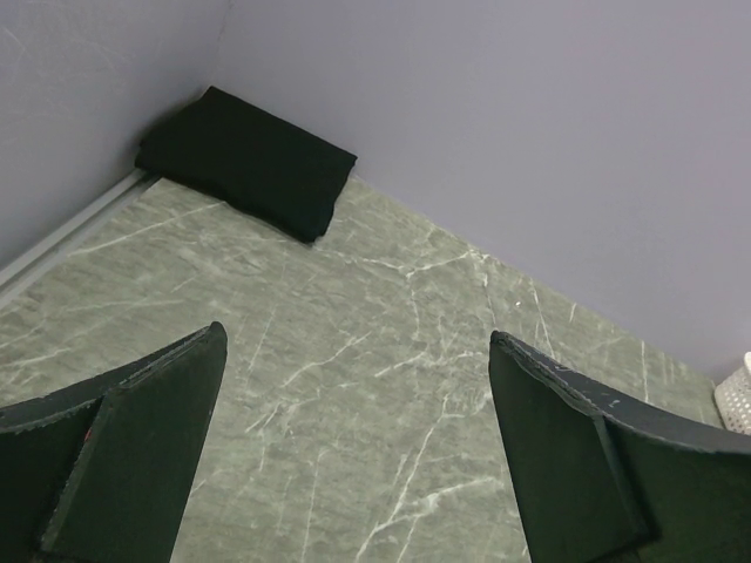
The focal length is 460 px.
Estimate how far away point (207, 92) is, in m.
0.65
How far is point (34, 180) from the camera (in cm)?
39.7
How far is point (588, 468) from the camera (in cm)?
8.0
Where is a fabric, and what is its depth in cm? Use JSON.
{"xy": [223, 147], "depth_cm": 58.2}
